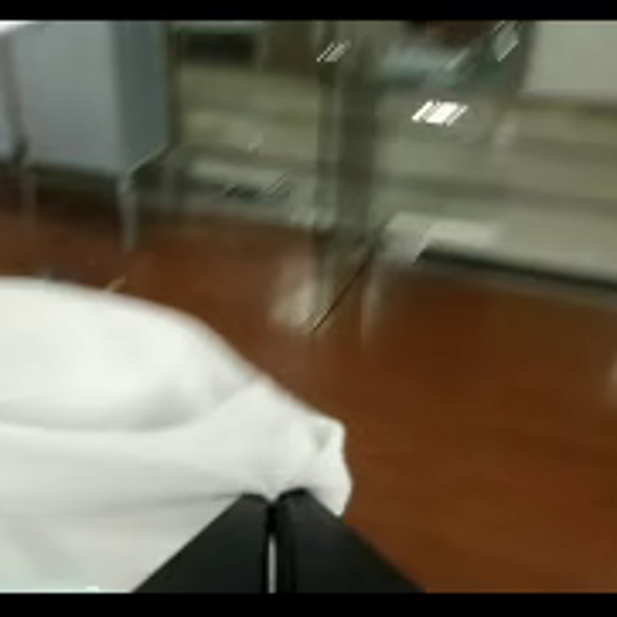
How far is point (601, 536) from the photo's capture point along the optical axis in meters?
1.59

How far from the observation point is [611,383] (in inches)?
80.77

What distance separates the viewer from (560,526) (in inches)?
63.41

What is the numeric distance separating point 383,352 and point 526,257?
0.77 metres

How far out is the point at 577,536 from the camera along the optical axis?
1.59 meters

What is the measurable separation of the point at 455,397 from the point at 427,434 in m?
0.17

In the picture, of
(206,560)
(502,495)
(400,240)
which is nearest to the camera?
(206,560)

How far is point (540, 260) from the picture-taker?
2.63 m

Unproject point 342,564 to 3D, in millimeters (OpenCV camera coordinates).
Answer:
(6, 46, 140)

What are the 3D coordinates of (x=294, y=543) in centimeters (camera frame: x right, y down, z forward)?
(-0.3, 4.7, 15.4)

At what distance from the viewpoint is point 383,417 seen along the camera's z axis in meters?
1.90

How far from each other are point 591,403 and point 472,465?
1.364 ft

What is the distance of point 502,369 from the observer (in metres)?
2.09

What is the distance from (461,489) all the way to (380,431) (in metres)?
0.25

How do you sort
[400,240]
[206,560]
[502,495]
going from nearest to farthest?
[206,560]
[502,495]
[400,240]

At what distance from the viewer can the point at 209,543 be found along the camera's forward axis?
5.85 inches

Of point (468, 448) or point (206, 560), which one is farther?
point (468, 448)

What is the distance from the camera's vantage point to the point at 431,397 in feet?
6.49

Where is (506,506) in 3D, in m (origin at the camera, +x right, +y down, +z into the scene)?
(0.416, 0.418, 1.654)

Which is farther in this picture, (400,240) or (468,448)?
(400,240)

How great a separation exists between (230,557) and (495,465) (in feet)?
5.60

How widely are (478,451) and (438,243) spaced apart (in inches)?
42.50

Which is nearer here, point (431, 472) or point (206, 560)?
point (206, 560)
